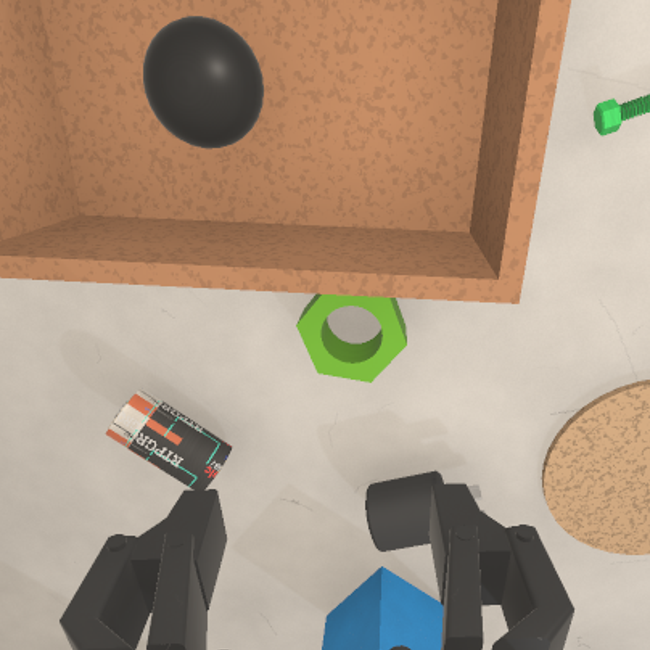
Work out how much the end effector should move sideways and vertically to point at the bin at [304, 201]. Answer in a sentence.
The in-plane displacement between the gripper axis and the bin amounts to 10 mm to the left and 68 mm up.
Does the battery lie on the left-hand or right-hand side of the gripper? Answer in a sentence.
Compared with the jaws, the battery is off to the left.
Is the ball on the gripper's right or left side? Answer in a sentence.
The side of the gripper that the ball is on is the left.
